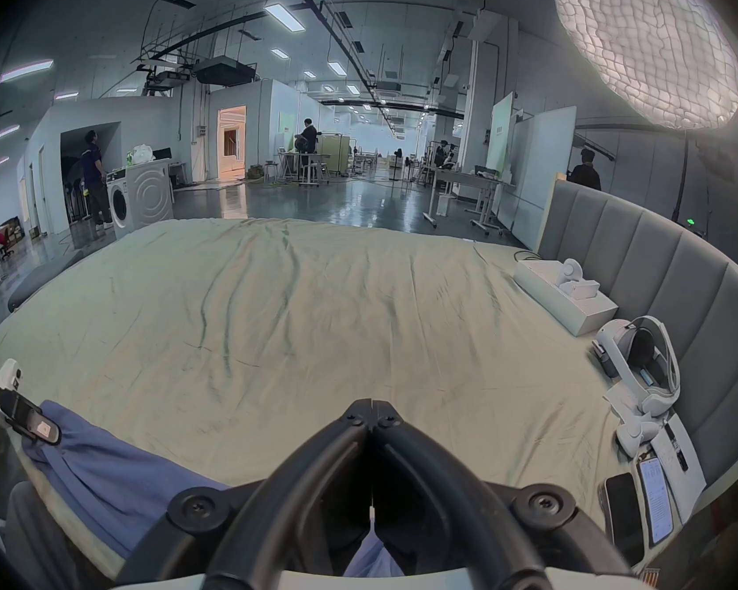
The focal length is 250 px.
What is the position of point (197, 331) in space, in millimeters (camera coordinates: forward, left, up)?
(379, 306, -65)

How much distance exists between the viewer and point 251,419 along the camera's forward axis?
0.871ft

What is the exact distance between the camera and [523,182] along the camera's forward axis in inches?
110.08

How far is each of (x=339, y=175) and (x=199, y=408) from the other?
6760mm

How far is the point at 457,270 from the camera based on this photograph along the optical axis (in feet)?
2.32

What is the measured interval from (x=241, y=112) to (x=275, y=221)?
7300mm

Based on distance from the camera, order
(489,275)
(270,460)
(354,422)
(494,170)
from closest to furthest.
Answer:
(354,422) → (270,460) → (489,275) → (494,170)

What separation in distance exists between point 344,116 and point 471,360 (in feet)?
24.53

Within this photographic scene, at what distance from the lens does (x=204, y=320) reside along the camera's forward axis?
40.5 centimetres

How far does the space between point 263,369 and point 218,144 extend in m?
8.15

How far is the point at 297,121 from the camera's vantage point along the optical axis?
591.3 cm

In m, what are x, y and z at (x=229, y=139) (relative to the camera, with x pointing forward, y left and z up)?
(5.761, 4.127, 4.617)

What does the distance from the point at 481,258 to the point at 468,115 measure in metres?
5.65

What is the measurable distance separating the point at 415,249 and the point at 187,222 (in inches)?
42.46

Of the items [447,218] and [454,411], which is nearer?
[454,411]

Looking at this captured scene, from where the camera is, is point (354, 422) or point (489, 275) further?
point (489, 275)

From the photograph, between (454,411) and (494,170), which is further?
(494,170)

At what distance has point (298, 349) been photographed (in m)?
0.38

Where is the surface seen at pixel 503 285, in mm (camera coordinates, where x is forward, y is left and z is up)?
(650, -382, 28)

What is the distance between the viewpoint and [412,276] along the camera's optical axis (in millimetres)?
638

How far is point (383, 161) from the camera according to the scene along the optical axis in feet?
19.73

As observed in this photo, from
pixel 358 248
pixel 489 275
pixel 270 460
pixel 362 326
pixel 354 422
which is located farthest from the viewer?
pixel 358 248

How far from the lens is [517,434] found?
27.0 centimetres
